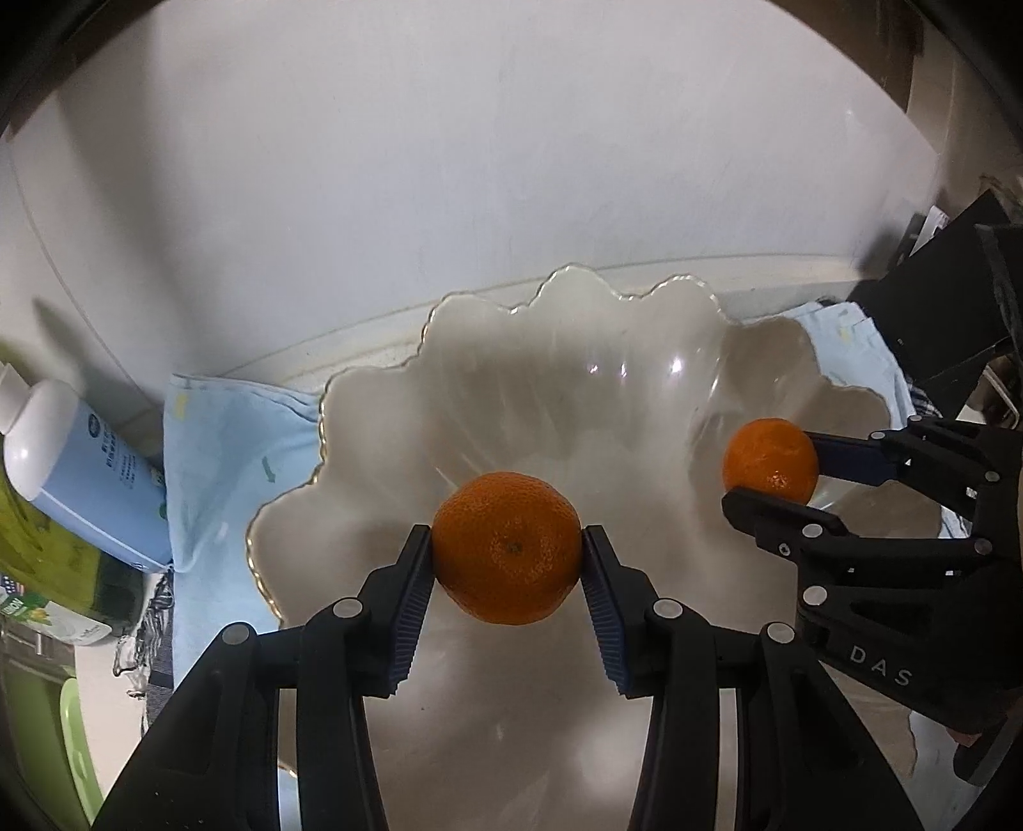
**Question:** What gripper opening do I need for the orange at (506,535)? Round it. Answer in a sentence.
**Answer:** That'd be about 4 cm.

